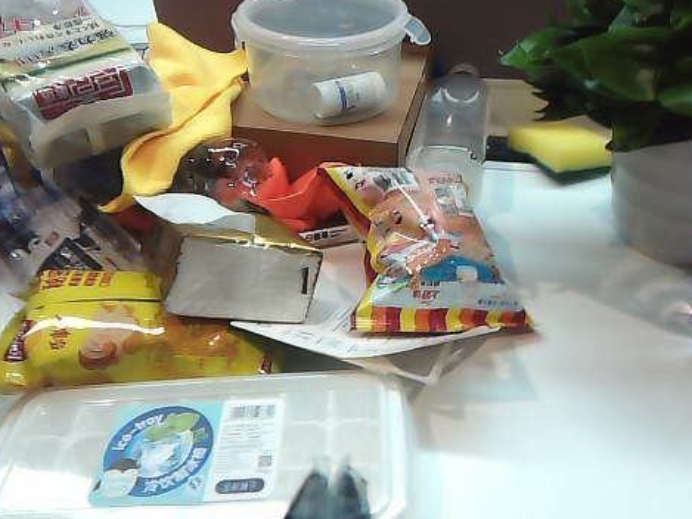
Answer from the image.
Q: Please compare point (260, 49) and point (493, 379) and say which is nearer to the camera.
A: Point (493, 379) is closer.
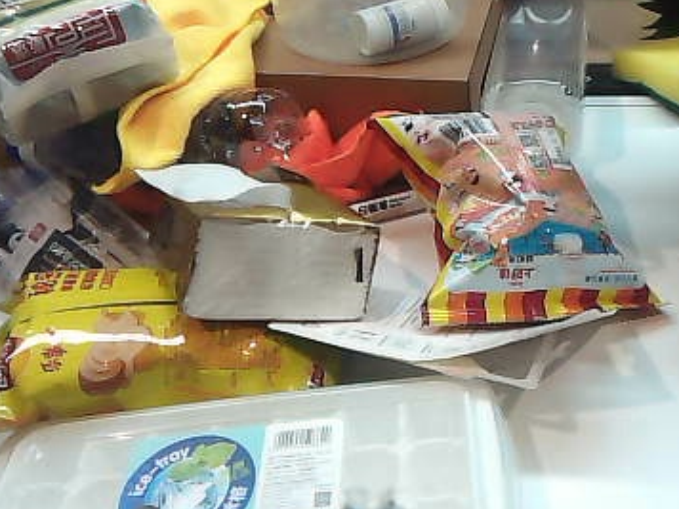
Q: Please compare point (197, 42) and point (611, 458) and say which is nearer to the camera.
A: Point (611, 458) is closer.
